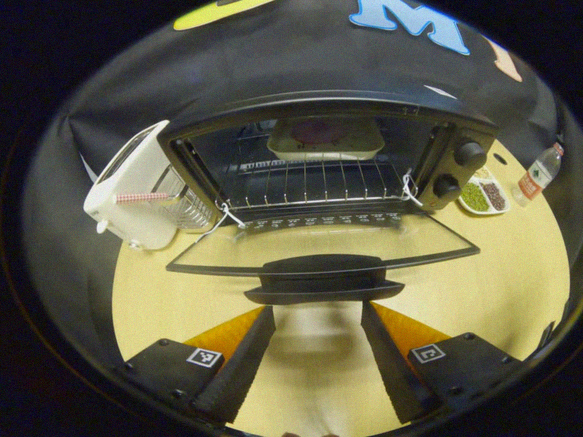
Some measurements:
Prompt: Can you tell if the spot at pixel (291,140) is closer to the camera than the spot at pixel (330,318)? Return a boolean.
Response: False

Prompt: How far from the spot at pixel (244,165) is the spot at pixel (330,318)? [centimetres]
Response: Roughly 26.3 centimetres.

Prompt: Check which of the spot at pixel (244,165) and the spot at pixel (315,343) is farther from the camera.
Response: The spot at pixel (244,165).

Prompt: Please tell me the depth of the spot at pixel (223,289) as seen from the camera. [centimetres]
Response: Roughly 23.8 centimetres.

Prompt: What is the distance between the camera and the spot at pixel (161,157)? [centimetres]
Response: Roughly 26.6 centimetres.

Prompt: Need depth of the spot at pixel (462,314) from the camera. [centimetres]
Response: Roughly 14.9 centimetres.

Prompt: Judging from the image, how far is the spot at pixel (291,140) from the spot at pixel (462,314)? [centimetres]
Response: Roughly 37.1 centimetres.

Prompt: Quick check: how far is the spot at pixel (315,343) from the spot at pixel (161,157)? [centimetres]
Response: Roughly 38.9 centimetres.

